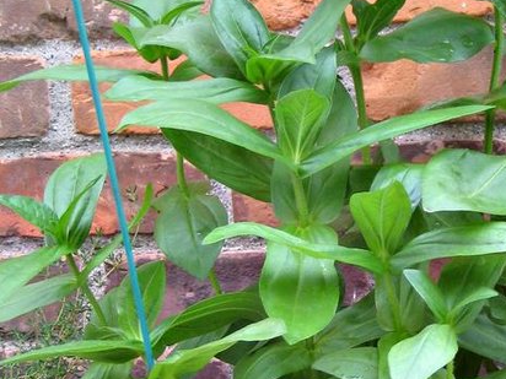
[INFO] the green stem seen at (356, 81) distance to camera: 93 cm.
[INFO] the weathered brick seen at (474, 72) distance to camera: 107 cm.
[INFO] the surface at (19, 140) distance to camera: 112 cm.
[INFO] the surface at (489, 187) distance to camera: 80 cm.
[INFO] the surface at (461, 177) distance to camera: 80 cm.
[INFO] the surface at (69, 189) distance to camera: 91 cm.
